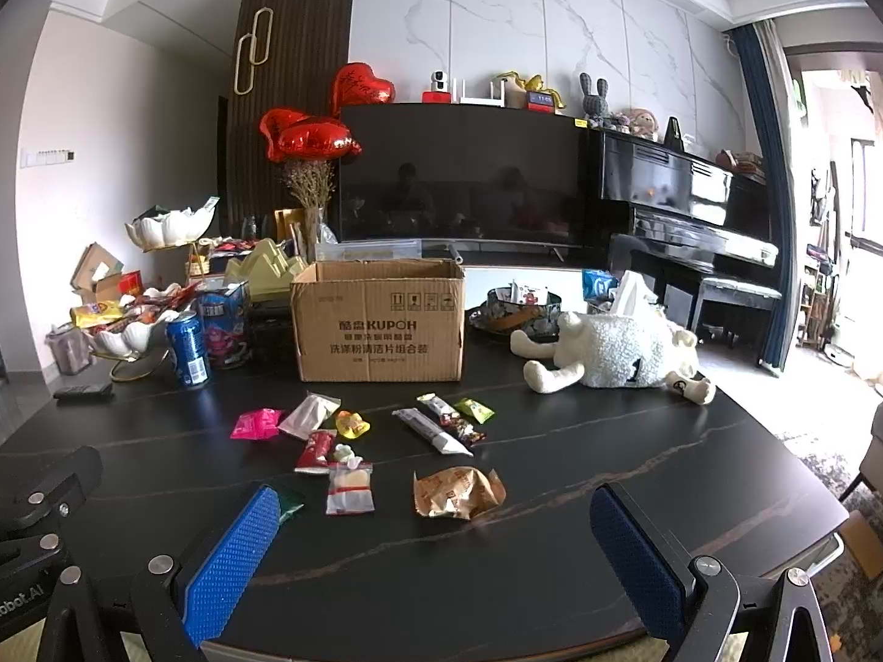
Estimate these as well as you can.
Q1. If some code reports x(the crumpled orange-brown wrapper) > x(the white plush sheep) for this photo, which way across the image, left or right, does its x-axis run?
A1. left

Q2. Using a depth slice that isolates whichever of the white plush sheep and the crumpled orange-brown wrapper is nearer, would the slice exclude the crumpled orange-brown wrapper?
A2. no

Q3. Cutting the print down the middle and keeping only the right piece, would you still have most of the white plush sheep?
A3. yes

Q4. Is it correct to say that the white plush sheep sits farther from the camera than the crumpled orange-brown wrapper?
A4. yes

